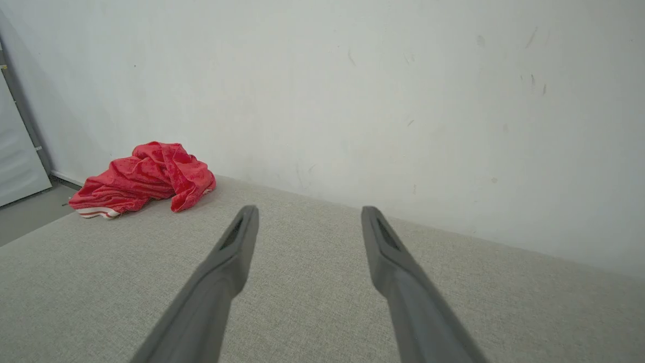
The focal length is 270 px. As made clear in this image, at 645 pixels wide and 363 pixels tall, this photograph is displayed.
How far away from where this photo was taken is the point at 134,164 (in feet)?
1.399

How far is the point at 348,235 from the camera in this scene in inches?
14.55

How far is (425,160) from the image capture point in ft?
1.663

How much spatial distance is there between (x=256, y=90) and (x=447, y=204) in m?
0.464

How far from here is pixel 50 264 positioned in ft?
1.009

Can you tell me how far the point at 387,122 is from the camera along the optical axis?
0.507 metres

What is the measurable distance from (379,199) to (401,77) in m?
0.247

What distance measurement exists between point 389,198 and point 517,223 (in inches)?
8.85

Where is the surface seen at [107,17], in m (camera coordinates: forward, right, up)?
(0.708, -0.602, 0.460)

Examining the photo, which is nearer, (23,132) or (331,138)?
(331,138)

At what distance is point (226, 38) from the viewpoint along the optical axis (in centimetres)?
58.0

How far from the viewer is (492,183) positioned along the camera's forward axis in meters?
0.473

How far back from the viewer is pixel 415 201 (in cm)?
55.1

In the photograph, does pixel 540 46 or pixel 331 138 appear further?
pixel 331 138

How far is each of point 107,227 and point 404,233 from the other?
43.0cm

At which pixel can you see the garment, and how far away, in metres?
(143, 177), 0.417 metres

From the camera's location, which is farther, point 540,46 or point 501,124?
point 501,124

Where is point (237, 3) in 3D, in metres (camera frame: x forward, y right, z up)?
(0.533, -0.173, 0.361)
